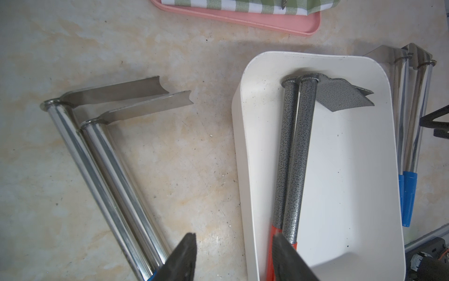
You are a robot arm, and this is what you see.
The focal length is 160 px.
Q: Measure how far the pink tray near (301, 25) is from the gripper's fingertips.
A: Close to 35.5 centimetres.
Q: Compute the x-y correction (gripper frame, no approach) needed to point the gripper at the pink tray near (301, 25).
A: Move the gripper 13.8 centimetres right and 14.2 centimetres up.
